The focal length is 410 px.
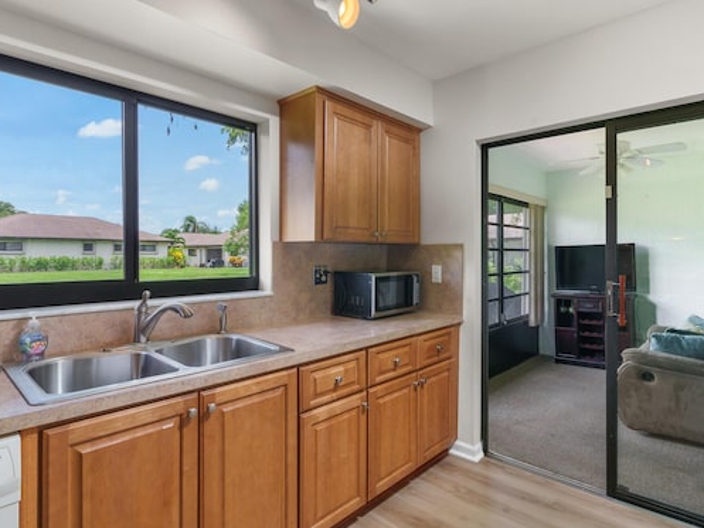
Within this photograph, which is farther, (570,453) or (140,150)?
(570,453)

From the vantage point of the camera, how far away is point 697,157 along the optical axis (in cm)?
190

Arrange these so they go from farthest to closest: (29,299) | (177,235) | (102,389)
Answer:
1. (177,235)
2. (29,299)
3. (102,389)

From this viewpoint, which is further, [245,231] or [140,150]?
[245,231]

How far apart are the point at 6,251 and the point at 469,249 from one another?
235 cm

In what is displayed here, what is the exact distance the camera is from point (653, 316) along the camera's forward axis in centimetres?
205

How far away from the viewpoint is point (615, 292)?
2.13 metres

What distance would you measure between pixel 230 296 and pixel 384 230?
3.30 ft

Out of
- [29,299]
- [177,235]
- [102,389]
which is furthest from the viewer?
[177,235]

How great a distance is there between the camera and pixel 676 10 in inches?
71.7

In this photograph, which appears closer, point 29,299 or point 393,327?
point 29,299

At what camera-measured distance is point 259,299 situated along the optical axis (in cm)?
238

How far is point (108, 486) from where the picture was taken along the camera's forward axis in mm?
1278

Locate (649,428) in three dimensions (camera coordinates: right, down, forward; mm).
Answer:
(1658, 914, 2187)

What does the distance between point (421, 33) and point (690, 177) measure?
5.16 ft

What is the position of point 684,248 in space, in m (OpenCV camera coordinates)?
(1.68, -0.08, 1.95)

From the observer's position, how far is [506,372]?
408 cm

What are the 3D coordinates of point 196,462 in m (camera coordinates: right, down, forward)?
(-0.53, 0.68, 1.46)

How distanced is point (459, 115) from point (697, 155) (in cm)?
132

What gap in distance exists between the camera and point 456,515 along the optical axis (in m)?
2.06

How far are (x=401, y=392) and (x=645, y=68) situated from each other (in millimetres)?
2073

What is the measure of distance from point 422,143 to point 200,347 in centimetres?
194

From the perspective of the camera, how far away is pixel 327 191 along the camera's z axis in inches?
89.2
